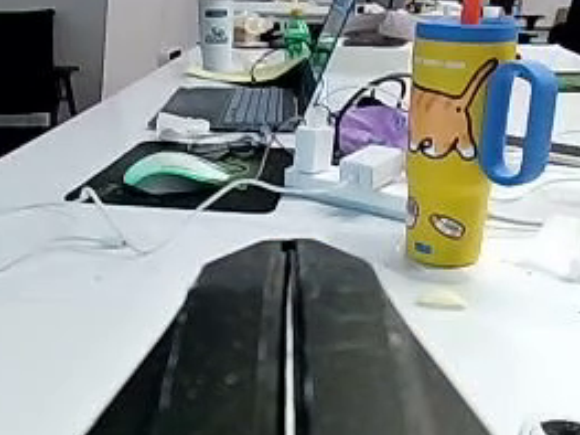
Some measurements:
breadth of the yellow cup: 11 centimetres
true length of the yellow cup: 21 centimetres
